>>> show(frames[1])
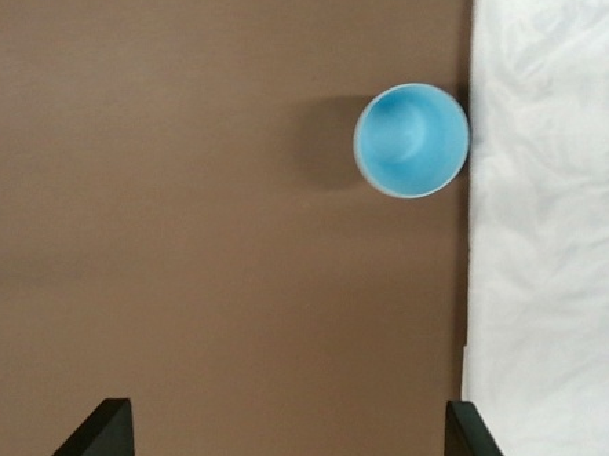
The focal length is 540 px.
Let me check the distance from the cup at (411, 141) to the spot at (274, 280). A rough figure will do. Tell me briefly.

Just about 167 millimeters.

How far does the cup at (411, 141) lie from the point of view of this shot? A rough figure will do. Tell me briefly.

It's about 435 millimeters away.

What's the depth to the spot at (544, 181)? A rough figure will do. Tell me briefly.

Estimated at 439 millimeters.

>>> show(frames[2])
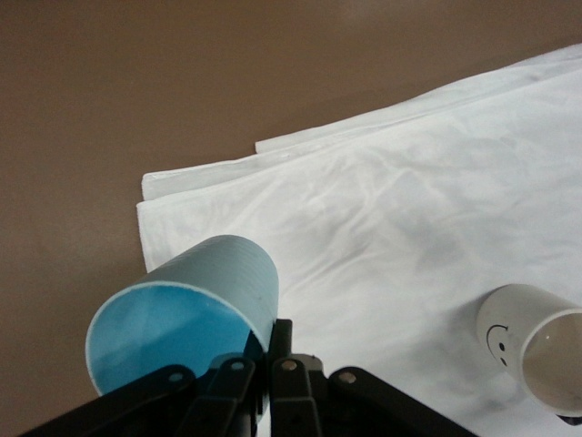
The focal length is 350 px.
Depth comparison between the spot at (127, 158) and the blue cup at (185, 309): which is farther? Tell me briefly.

The spot at (127, 158), by depth.

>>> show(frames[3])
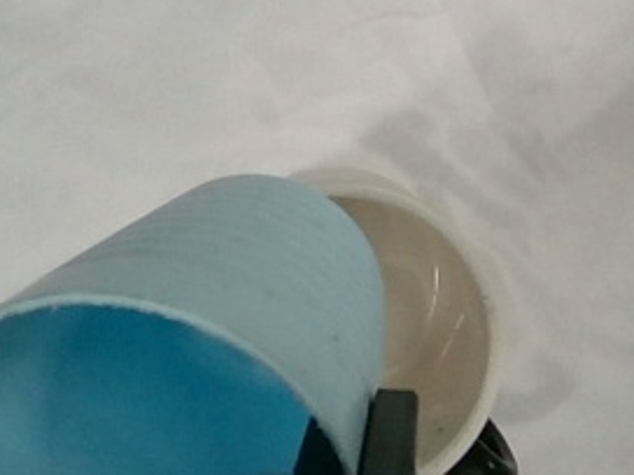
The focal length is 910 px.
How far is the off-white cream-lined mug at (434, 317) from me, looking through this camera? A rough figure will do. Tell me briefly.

Depth: 312 millimeters.

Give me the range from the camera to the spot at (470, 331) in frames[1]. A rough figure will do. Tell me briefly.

Its depth is about 475 millimeters.

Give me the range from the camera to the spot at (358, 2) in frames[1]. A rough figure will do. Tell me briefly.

Looks like 414 millimeters.

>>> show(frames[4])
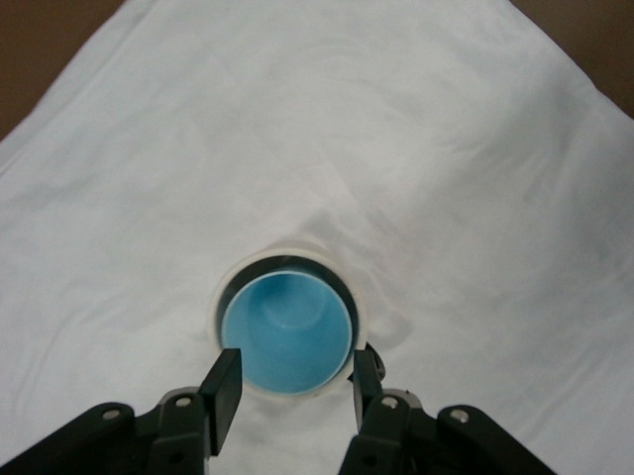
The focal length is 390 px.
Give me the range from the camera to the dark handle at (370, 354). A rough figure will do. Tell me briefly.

Roughly 153 millimeters from the viewpoint.

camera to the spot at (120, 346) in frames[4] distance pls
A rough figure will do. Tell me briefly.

Around 307 millimeters.

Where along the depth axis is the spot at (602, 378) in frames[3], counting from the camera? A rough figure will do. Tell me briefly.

It's 338 millimeters away.

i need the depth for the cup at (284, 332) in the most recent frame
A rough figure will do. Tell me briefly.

That's 260 millimeters.

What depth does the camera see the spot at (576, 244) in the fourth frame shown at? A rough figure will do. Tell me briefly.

The spot at (576, 244) in the fourth frame shown sits about 302 millimeters away.

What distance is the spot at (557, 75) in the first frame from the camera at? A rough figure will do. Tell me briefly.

About 417 millimeters.

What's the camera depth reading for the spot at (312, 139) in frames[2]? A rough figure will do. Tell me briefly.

Its depth is about 357 millimeters.

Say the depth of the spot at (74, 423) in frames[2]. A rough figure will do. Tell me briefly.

Approximately 91 millimeters.

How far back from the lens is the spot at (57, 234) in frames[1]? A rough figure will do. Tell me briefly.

464 millimeters from the camera.

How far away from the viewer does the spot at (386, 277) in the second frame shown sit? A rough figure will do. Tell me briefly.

The depth is 365 millimeters.

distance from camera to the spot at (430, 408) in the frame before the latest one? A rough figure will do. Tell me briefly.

It's about 294 millimeters away.

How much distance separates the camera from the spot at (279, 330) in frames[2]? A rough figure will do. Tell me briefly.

About 148 millimeters.

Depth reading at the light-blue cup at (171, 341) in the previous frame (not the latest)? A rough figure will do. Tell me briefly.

It's about 222 millimeters away.

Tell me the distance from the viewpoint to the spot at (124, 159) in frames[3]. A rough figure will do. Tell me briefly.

About 334 millimeters from the camera.

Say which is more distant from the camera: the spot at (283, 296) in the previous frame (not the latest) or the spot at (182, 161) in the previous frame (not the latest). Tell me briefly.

It would be the spot at (182, 161) in the previous frame (not the latest).

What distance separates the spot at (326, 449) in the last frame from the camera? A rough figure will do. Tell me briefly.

Its depth is about 306 millimeters.

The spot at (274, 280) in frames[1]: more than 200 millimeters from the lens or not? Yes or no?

Yes

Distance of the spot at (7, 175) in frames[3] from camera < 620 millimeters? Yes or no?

Yes

